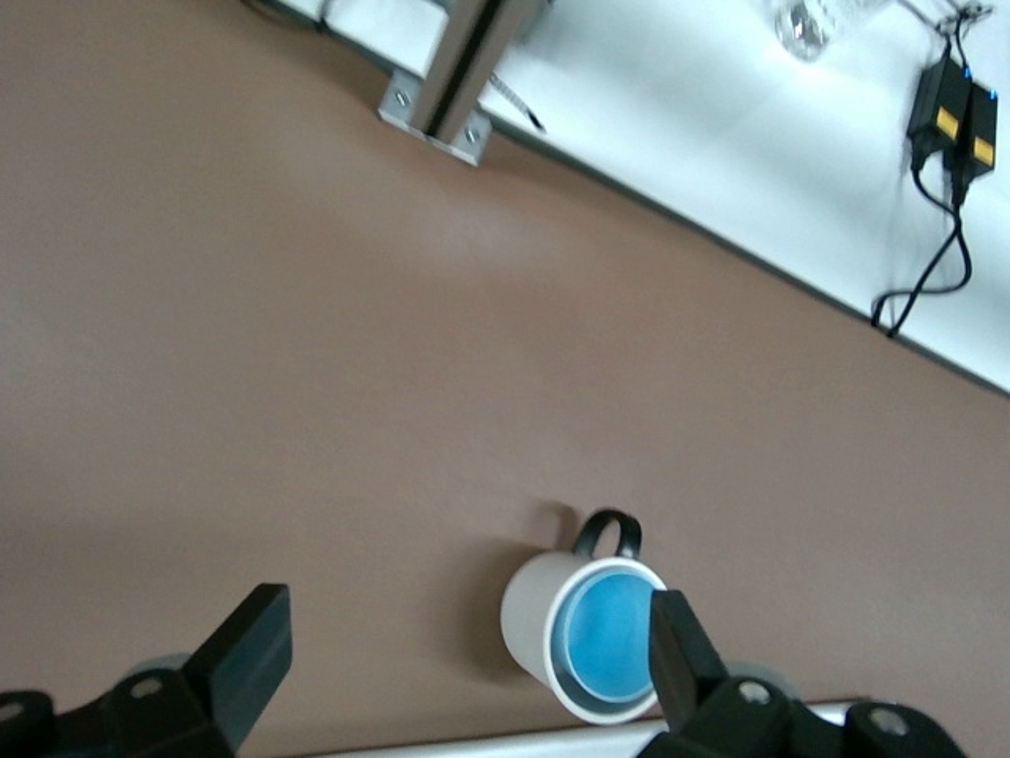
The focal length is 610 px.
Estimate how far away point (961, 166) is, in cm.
67.8
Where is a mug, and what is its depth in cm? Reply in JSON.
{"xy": [605, 627], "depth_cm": 40.7}
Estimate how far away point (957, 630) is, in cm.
58.8
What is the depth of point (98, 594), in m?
0.34
